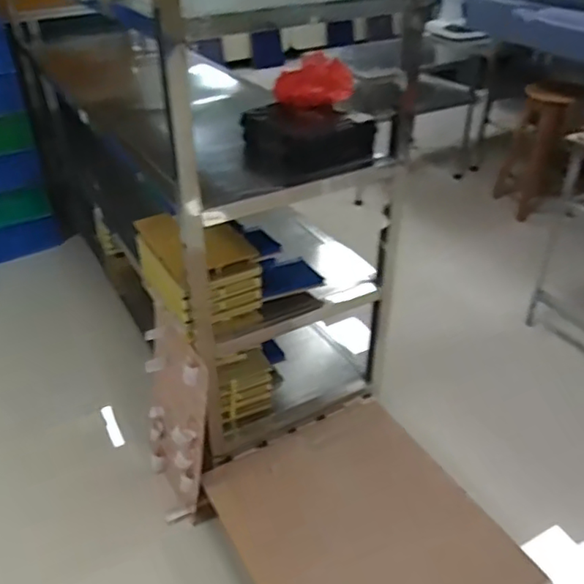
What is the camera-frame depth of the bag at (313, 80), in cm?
140.1
